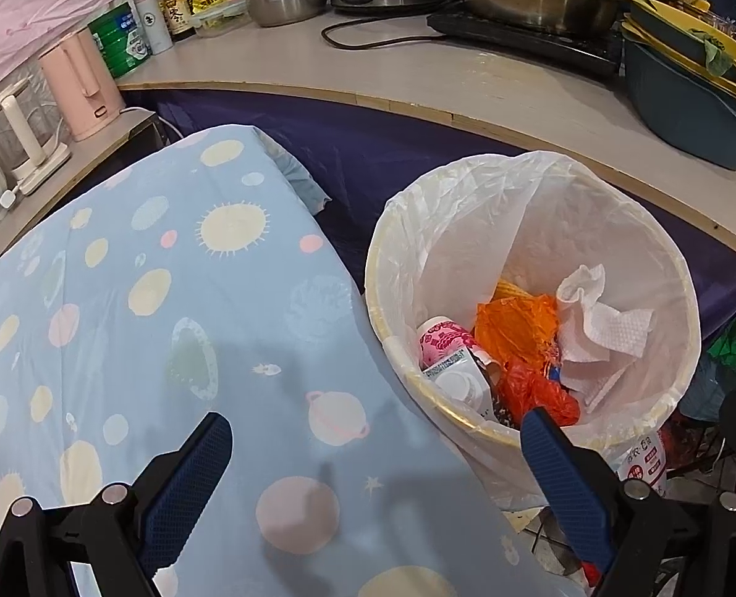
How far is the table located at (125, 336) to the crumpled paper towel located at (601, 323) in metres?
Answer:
0.395 m
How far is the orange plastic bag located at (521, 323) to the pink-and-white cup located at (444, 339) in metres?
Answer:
0.075 m
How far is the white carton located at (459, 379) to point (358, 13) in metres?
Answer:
0.708 m
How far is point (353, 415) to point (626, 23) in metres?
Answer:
0.482 m
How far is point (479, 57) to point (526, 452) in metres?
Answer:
0.508 m
